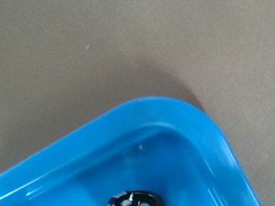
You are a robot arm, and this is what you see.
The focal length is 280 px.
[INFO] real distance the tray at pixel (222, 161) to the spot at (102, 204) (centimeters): 8.3
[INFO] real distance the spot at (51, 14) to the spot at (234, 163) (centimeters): 12.7
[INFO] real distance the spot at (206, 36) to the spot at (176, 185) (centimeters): 8.4
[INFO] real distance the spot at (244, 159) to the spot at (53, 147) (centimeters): 10.2
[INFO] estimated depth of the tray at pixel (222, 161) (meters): 0.128
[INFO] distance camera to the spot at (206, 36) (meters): 0.144
